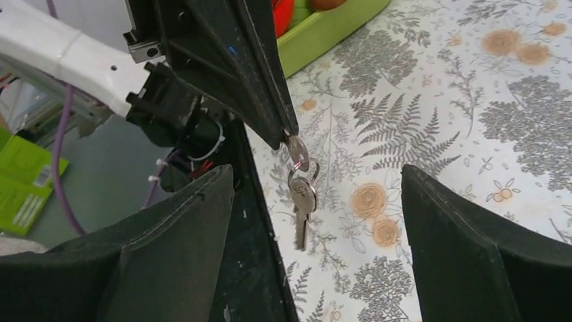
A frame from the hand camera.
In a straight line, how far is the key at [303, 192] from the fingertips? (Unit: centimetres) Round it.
Something like 5 centimetres.
